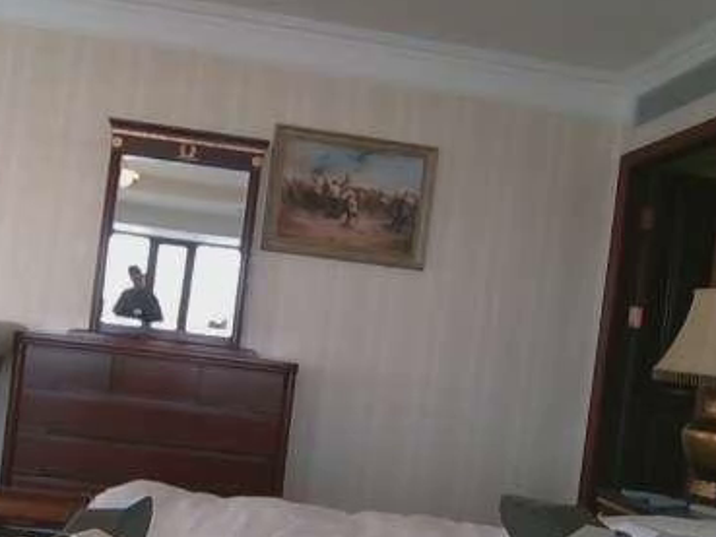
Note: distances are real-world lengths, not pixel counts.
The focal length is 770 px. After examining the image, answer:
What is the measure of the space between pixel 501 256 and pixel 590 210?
1.743ft

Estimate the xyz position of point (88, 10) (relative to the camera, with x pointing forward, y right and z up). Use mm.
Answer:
(3565, -1257, 1198)

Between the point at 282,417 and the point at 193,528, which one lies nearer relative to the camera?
the point at 193,528

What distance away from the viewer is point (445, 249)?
3.858 metres

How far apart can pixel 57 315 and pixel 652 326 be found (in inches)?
111.93

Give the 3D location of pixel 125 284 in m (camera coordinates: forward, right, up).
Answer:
(3.483, -1.081, -0.072)

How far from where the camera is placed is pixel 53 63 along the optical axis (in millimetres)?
3521

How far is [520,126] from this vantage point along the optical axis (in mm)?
3988

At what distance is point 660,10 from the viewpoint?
3.371m

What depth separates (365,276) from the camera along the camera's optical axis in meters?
3.762

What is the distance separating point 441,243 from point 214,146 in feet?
3.926

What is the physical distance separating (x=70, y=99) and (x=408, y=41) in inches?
64.35

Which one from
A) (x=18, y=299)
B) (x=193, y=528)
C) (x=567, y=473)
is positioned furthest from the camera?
(x=567, y=473)

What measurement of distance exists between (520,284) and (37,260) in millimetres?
2340

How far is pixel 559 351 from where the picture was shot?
155.24 inches

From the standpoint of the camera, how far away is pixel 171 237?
11.633ft

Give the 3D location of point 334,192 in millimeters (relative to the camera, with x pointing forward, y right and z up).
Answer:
(3749, -119, 359)

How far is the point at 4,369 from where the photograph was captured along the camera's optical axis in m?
3.231

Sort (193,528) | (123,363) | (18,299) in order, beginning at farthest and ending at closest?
(18,299), (123,363), (193,528)

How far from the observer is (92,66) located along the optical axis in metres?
3.558

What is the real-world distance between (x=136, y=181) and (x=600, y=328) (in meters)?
2.386

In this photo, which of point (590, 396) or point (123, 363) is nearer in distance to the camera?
point (123, 363)

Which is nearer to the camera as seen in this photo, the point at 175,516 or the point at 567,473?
the point at 175,516
